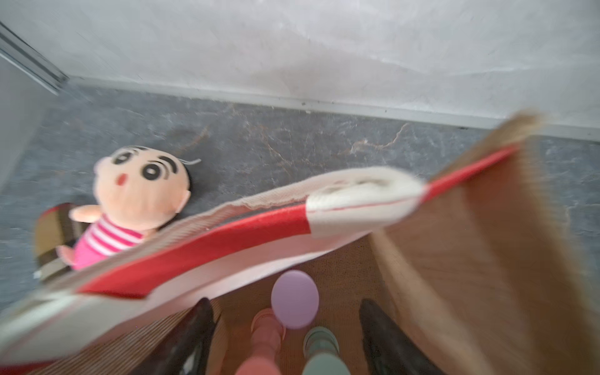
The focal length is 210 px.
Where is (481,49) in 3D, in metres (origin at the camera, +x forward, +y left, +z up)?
(0.253, -0.231, 0.156)

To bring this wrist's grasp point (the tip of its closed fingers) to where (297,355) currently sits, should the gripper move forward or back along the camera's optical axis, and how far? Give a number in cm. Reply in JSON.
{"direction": "forward", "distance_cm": 15.9}

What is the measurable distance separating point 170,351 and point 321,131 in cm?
33.1

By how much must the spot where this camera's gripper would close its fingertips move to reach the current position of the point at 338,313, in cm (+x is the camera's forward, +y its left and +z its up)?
(17.2, -6.1, -9.9)

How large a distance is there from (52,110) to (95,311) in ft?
1.740

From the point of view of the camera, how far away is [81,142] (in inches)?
14.66

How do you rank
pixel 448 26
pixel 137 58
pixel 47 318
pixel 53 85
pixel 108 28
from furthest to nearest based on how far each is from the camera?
pixel 53 85 > pixel 137 58 > pixel 108 28 > pixel 448 26 > pixel 47 318

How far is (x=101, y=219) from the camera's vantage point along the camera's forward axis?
25.6cm

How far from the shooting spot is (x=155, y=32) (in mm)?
317

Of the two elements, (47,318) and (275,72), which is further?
(275,72)

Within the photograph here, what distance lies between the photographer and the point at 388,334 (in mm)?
69

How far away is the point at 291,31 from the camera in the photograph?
27.8 centimetres

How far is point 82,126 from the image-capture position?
0.385 meters

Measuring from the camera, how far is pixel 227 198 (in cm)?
32.3

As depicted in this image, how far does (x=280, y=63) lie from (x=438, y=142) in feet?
0.908

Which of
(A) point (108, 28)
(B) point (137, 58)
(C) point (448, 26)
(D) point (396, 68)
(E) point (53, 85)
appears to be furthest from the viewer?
(E) point (53, 85)

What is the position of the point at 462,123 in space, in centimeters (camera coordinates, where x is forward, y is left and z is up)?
(34.1, -27.9, 9.7)

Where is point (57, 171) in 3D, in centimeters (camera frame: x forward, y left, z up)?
(35.8, 39.8, 2.7)

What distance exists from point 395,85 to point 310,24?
14.8 cm

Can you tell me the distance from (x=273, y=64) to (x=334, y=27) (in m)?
0.102

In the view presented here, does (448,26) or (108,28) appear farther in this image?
(108,28)

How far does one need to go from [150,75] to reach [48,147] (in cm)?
21.4

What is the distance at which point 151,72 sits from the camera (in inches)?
15.23

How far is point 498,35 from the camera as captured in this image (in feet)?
0.780

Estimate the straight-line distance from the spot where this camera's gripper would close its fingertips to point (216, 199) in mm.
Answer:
258

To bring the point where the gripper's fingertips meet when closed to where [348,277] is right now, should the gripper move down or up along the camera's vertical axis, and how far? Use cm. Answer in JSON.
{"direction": "down", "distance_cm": 6.1}

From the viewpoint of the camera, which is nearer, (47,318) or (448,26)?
(47,318)
